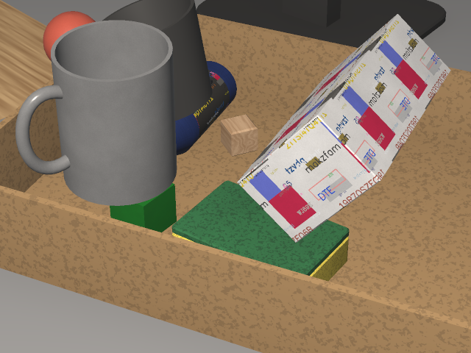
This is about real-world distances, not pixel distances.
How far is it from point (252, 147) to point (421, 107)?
0.587ft

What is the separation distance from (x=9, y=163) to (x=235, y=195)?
181 mm

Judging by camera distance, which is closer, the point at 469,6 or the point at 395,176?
the point at 395,176

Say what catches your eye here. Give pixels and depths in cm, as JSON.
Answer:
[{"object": "cube", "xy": [239, 134], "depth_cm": 94.3}, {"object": "box", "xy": [346, 130], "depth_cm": 75.6}]

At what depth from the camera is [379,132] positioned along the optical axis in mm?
778

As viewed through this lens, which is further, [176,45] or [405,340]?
[176,45]

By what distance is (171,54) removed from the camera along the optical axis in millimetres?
804

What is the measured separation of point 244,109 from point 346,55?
11.1cm

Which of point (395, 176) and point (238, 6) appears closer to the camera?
point (395, 176)

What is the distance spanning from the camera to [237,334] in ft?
2.516

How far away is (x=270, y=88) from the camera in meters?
1.016

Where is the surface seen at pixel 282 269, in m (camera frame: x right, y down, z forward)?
(0.030, 0.060, 0.722)

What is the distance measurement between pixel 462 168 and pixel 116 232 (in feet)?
1.061

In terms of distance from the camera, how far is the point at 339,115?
2.493ft

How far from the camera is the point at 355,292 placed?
70.3 centimetres

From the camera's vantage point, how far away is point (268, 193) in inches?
31.29

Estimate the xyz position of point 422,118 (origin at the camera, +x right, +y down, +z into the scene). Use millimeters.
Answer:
(160, -49, 962)

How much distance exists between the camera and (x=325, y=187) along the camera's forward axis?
77.1 centimetres
